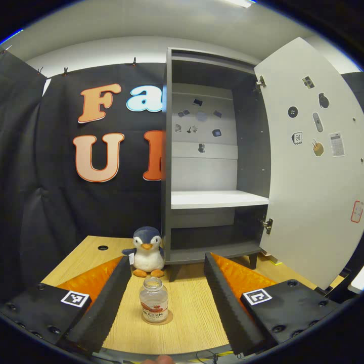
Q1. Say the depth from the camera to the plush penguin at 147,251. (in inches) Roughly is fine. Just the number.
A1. 21

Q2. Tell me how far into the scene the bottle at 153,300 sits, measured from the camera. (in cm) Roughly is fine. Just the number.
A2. 25

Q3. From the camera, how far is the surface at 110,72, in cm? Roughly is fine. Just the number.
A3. 85

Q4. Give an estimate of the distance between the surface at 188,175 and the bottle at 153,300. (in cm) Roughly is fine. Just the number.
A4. 62

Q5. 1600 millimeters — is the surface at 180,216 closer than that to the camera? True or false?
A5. True

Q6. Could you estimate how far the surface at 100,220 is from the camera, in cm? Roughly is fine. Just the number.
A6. 92

